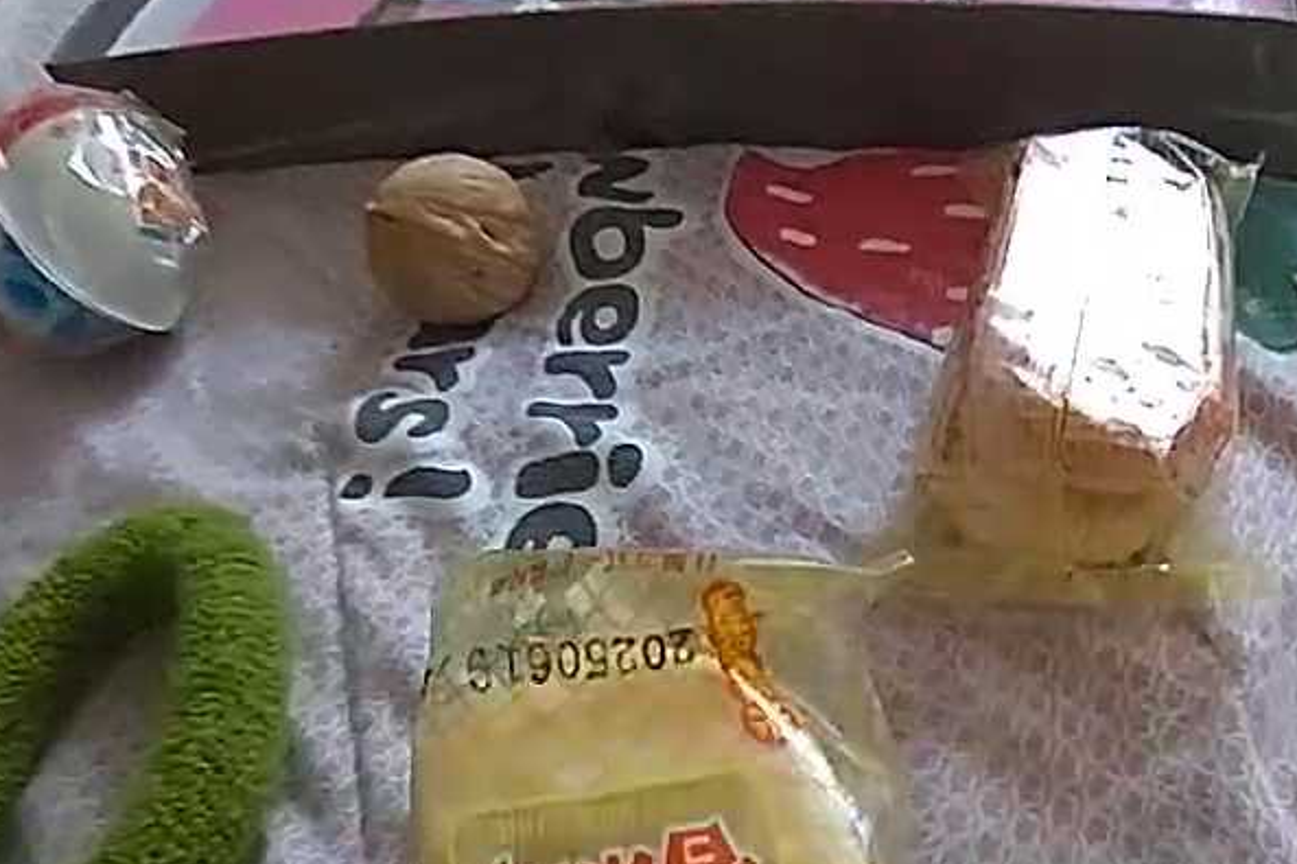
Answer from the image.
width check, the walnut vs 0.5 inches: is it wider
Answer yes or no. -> yes
